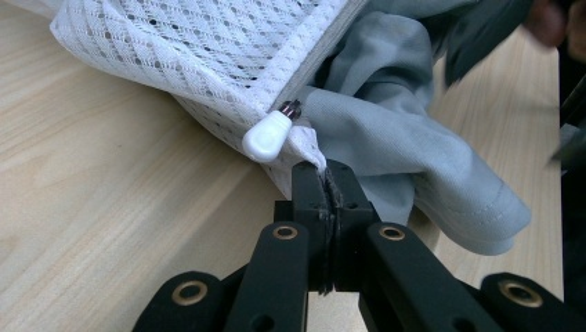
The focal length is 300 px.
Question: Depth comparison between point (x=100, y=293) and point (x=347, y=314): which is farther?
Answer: Of point (x=100, y=293) and point (x=347, y=314), the camera is farther from point (x=347, y=314).

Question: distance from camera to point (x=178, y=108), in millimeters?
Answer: Measured from the camera, point (x=178, y=108) is 163 mm away.

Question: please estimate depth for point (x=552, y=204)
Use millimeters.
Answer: Measured from the camera, point (x=552, y=204) is 207 mm away.

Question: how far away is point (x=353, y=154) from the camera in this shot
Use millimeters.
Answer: The distance between the lens and point (x=353, y=154) is 104 mm.

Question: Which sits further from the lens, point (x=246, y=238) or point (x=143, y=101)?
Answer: For point (x=143, y=101) versus point (x=246, y=238), the deeper object is point (x=143, y=101).

